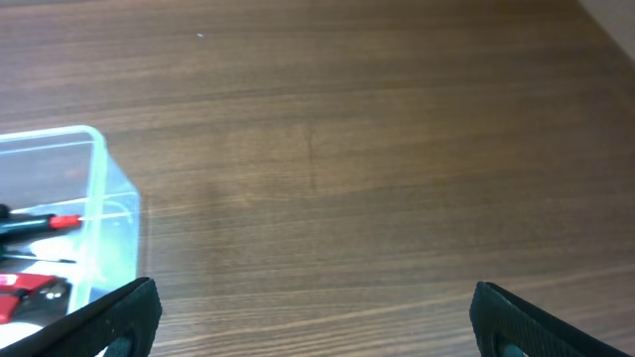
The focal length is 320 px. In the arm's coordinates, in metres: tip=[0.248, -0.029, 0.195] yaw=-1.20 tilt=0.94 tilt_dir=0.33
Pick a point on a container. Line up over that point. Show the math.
Container: pixel (52, 153)
Spot straight below the gripper: (303, 335)
Gap right in the image ≈ -0.218 m
Gap up in the image ≈ 0.133 m
Image right, in the arm's axes = (cos(yaw), sin(yaw)) = (cos(-1.20), sin(-1.20)) = (0.362, -0.932)
Image up, in the arm's axes = (-sin(yaw), cos(yaw)) = (0.932, 0.362)
Move = gap right × image right + gap up × image up = -0.218 × (0.362, -0.932) + 0.133 × (0.932, 0.362) = (0.045, 0.251) m
Target = tip + move = (0.248, -0.029) + (0.045, 0.251) = (0.293, 0.222) m
Length of the move = √(0.045² + 0.251²) = 0.255 m
Lined up before the move (within 0.02 m)? 0.255 ≥ 0.02, so no
